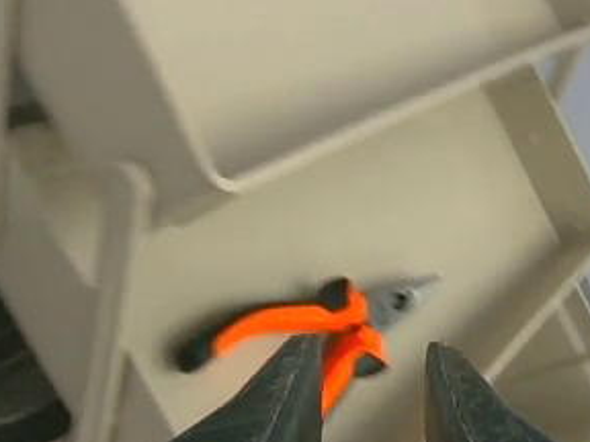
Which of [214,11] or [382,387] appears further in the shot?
[382,387]

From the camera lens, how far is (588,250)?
49.0 centimetres

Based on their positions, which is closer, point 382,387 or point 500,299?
point 382,387

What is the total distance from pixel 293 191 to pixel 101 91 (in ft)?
0.526

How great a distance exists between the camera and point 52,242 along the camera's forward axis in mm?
241

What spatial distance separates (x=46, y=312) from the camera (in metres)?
0.252

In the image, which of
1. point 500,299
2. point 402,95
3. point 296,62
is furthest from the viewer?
point 500,299

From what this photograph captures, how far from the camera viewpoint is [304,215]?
35.9 centimetres

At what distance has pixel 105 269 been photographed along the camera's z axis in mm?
221

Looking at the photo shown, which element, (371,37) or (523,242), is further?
(523,242)

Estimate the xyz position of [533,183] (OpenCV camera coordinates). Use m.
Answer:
(0.160, -0.025, 0.526)

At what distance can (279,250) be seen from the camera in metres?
0.341

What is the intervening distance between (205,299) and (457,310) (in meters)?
0.170

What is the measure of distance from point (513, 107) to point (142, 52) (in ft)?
1.200

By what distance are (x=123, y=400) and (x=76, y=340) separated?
23 mm

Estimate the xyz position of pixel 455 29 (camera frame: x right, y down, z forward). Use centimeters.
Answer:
(8.2, -9.7, 40.7)

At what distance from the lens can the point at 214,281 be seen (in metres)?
0.311

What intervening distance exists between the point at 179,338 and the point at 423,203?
0.606 feet

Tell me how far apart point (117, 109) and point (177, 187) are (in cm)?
2.5

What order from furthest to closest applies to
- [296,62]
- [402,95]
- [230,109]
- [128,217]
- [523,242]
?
[523,242] > [402,95] > [296,62] > [230,109] > [128,217]

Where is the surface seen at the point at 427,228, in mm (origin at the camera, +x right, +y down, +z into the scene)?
(71, 4, 427)

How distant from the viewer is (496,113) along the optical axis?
52.3 cm

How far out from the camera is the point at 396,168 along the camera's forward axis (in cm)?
42.5
